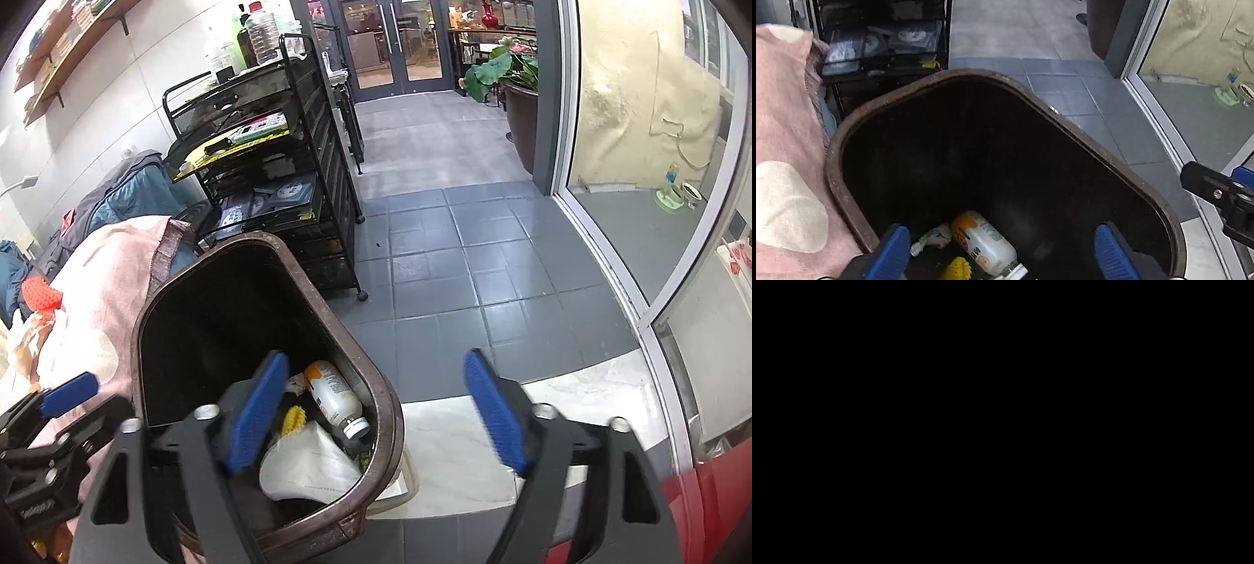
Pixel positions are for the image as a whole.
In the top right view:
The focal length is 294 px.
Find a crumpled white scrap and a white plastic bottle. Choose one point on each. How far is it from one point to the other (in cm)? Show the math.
Crumpled white scrap: at (932, 239), depth ≈ 46.5 cm
White plastic bottle: at (983, 242), depth ≈ 43.6 cm
Offset across the image ≈ 8.9 cm
Depth offset = 46.5 - 43.6 = 2.9 cm
Straight-line distance = sqrt(offset across the image^2 + depth offset^2) = sqrt(8.9^2 + 2.9^2) = 9.4 cm
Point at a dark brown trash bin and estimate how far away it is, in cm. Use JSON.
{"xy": [1003, 163], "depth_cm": 37.4}
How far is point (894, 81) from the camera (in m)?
0.667
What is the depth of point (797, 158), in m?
0.175
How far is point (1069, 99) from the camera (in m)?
1.384
